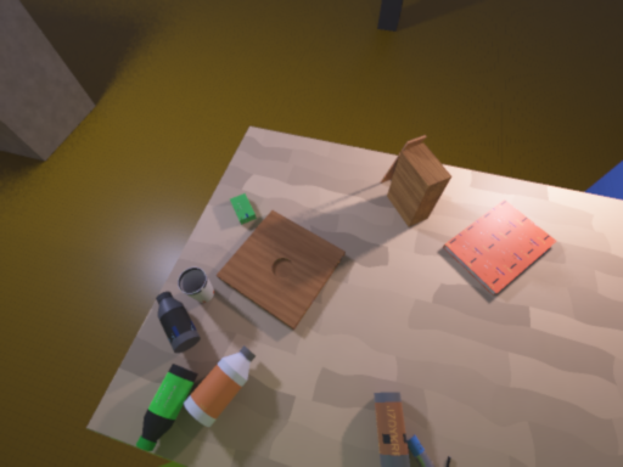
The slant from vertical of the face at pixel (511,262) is 90 degrees.
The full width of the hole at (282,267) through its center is 4.6 cm.
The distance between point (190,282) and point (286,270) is 20.1 cm.
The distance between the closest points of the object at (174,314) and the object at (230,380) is 6.5 cm.
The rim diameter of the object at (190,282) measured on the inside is 5.3 cm.
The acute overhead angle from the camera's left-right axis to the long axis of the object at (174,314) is 55 degrees.
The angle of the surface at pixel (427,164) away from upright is 90 degrees.
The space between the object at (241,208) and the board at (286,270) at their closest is 2.4 cm.
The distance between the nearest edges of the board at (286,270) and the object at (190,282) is 2.0 cm.
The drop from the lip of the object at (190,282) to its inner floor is 7.7 cm.
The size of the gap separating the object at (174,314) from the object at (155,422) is 1.9 cm.
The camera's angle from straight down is 29 degrees.
